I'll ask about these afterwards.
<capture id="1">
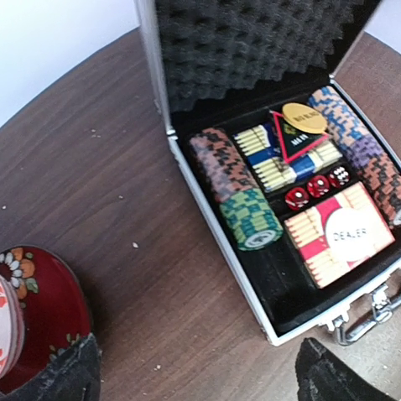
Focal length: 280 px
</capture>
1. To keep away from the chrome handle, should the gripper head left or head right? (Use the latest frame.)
left
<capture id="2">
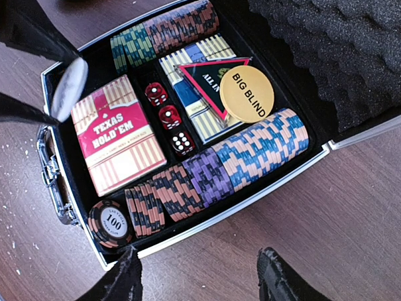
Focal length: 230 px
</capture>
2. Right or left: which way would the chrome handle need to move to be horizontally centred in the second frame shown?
right
